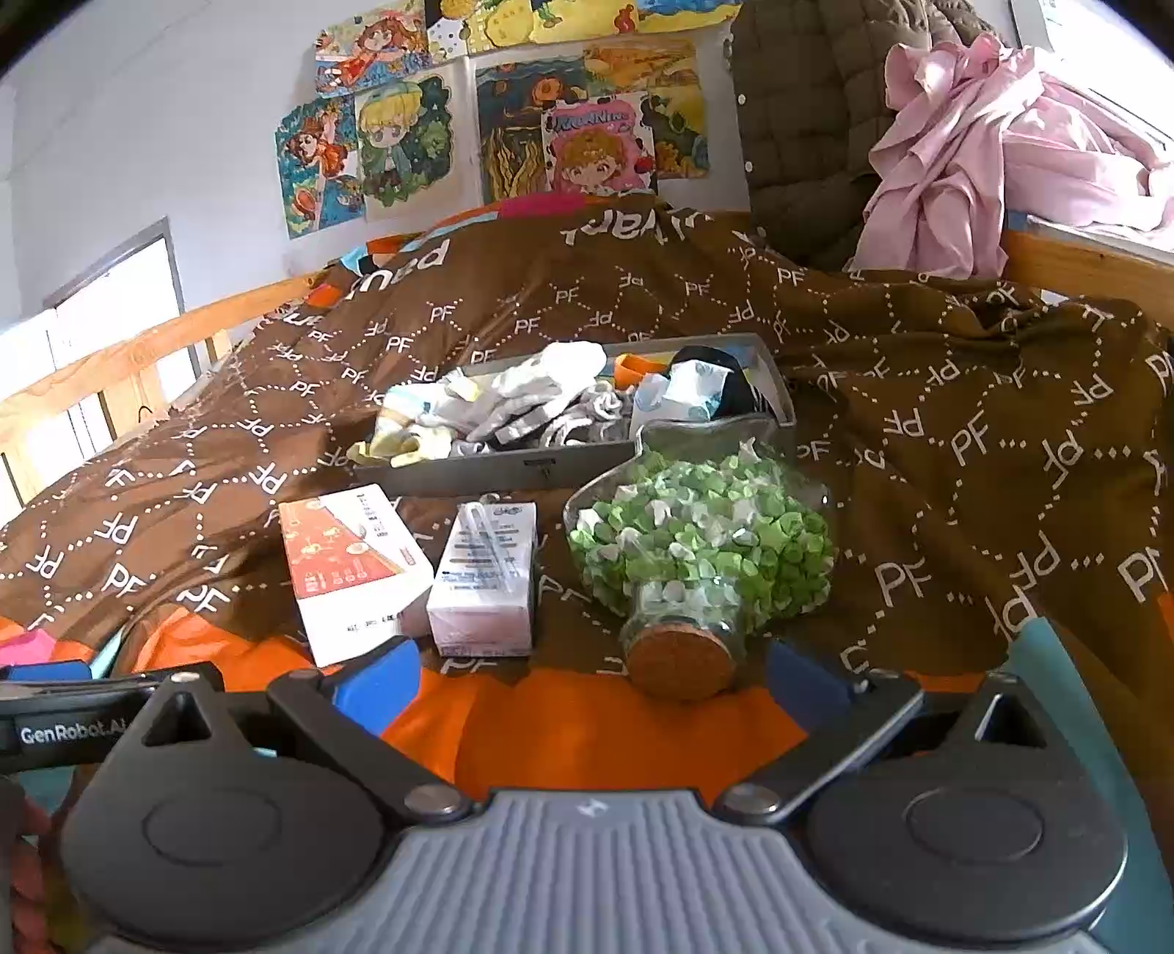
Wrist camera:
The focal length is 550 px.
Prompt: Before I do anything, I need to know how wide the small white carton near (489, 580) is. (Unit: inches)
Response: 2.1

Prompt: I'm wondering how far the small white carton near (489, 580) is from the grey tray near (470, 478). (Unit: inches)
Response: 5.5

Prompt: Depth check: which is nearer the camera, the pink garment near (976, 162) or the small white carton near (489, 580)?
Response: small white carton

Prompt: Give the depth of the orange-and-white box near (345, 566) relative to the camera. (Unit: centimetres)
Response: 27.5

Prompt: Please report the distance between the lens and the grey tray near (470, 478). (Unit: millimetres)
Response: 406

